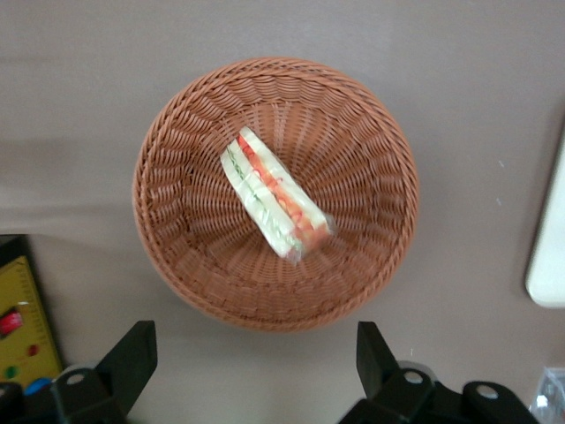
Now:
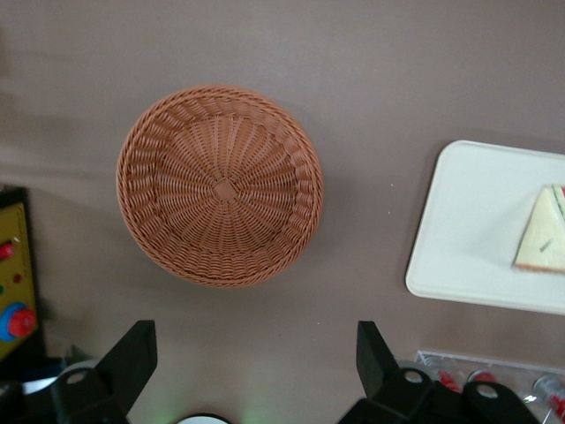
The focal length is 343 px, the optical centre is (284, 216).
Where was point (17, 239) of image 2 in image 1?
[23, 302]
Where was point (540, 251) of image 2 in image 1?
out of view
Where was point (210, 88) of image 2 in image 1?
[245, 66]
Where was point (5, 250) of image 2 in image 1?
[9, 321]
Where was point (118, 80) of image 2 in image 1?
[116, 77]
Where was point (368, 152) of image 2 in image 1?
[466, 123]
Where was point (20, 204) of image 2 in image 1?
[20, 258]
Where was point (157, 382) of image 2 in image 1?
out of view
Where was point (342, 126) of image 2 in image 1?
[427, 93]
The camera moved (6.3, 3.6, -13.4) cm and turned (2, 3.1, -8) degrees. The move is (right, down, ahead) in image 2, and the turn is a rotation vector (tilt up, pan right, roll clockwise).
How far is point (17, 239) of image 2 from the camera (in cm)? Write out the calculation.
Same point in image 1: (23, 302)
Lens distortion: small
With the camera's turn undone = (23, 302) rotated by (-2, -3.1, 8) degrees = (-21, 278)
Parallax in y = 278 - 239 = 39 px
Pixels from centre = 278 - 216 = 62 px
Depth = (focal length * move down - pixels from centre * move ahead) / parallax = (343 * 3.6 - 62 * (-13.4)) / 39 = (1234.8 - (-830.8)) / 39 = 2065.6 / 39 = 53.0 cm
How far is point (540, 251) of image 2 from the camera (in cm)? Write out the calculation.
Same point in image 1: out of view, so can't triangulate
Estimated depth ~ 53.4 cm
